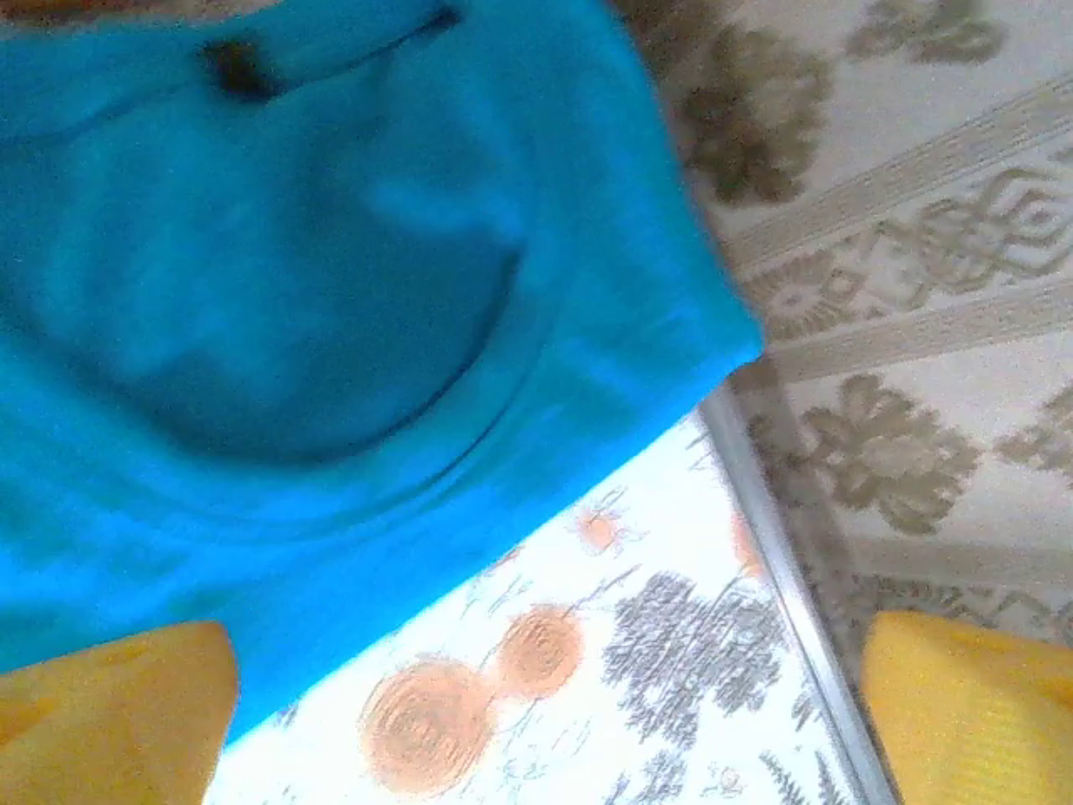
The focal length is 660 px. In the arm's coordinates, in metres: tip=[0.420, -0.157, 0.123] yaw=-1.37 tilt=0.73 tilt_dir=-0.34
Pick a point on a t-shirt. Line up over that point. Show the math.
T-shirt: pixel (336, 285)
Spot straight below the gripper: (411, 594)
Gap right in the image ≈ -0.024 m
Gap up in the image ≈ 0.072 m
Image right, in the arm's axes = (cos(yaw), sin(yaw)) = (cos(-1.37), sin(-1.37)) = (0.199, -0.980)
Image up, in the arm's axes = (-sin(yaw), cos(yaw)) = (0.980, 0.199)
Move = gap right * image right + gap up * image up = -0.024 * (0.199, -0.980) + 0.072 * (0.980, 0.199) = (0.066, 0.038) m
Target = tip + move = (0.420, -0.157) + (0.066, 0.038) = (0.486, -0.119) m
Length of the move = sqrt(0.066^2 + 0.038^2) = 0.076 m
Lined up before moving (within 0.02 m)? 0.076 >= 0.02, so no
